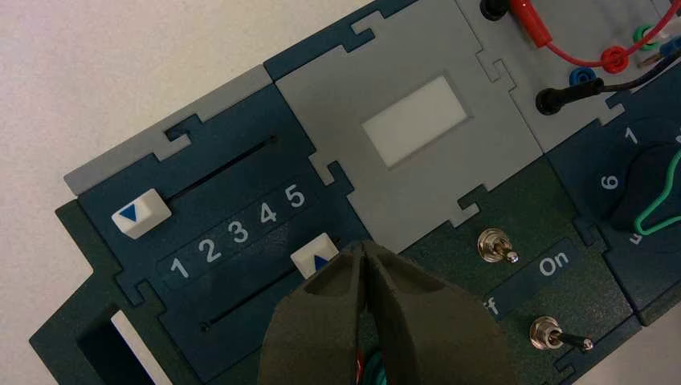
What's the distance to the bottom slider from the camera position (centimeters)? No need to be exact.
The bottom slider sits about 15 centimetres away.
Give me the range from the camera to the top slider. Give it in centimeters. No need to be exact.
About 14 centimetres.
How far is pixel column 87, row 225 from me, looking through this camera (centimeters)? No need to be exact.
It's 15 centimetres away.
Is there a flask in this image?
no
For this image, determine the depth of pixel column 67, row 83. Give it in centimeters. No need to be exact.
Approximately 22 centimetres.
